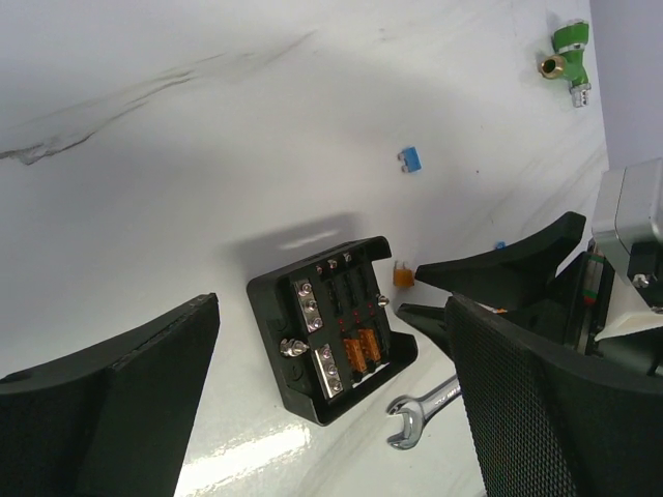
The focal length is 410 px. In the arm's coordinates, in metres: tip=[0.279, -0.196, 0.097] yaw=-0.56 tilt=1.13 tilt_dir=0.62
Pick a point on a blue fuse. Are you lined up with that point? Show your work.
Blue fuse: pixel (408, 155)
Where the gripper would land, going straight down: (215, 298)
Gap right in the picture ≈ 0.154 m
Gap up in the picture ≈ 0.112 m
Picture right, in the arm's axes = (cos(yaw), sin(yaw)) = (cos(-0.56), sin(-0.56)) = (0.847, -0.531)
Picture up, in the arm's axes = (-sin(yaw), cos(yaw)) = (0.531, 0.847)
Move = gap right * picture right + gap up * picture up = 0.154 * (0.847, -0.531) + 0.112 * (0.531, 0.847) = (0.190, 0.013) m
Target = tip + move = (0.279, -0.196) + (0.190, 0.013) = (0.469, -0.183) m
Length of the move = sqrt(0.190^2 + 0.013^2) = 0.190 m
Lined up (within 0.02 m)? 0.190 >= 0.02, so no
